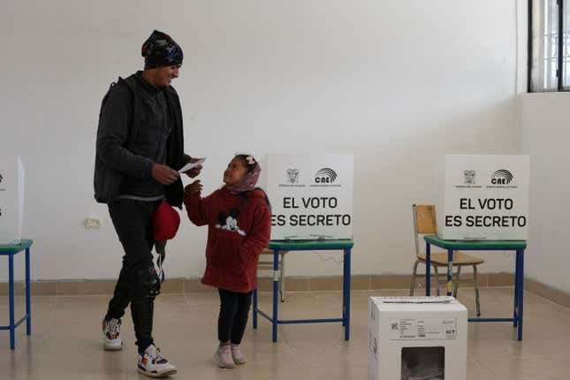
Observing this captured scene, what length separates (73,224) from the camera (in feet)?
19.2

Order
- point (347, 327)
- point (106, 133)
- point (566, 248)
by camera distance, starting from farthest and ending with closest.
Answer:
point (566, 248), point (347, 327), point (106, 133)

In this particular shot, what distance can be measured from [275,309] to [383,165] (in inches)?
79.5

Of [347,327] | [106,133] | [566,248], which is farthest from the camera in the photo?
[566,248]

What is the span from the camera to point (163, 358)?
3949 millimetres

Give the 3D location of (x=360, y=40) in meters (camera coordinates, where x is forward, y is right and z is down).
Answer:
(6.12, 0.58, -1.15)

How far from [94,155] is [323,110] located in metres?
1.75

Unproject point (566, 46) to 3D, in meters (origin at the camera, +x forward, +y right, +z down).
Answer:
(6.03, 2.13, -1.09)

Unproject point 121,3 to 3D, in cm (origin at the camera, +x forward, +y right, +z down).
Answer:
(577, -119, -136)

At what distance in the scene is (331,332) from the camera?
4.91 metres

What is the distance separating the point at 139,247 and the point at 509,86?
374 cm

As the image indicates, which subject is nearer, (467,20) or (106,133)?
(106,133)

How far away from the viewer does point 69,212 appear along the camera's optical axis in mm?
5840

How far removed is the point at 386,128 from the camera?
6.21 meters

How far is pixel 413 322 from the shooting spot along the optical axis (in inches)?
141

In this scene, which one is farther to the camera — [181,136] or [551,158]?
[551,158]

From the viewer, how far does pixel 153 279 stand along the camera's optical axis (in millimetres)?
3840

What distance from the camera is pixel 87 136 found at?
19.0 ft

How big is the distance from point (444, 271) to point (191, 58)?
8.68 feet

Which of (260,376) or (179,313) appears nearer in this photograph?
(260,376)

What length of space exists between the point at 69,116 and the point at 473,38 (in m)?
3.16

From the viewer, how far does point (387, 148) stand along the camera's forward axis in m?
6.23

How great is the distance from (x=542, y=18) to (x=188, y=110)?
2.85 m
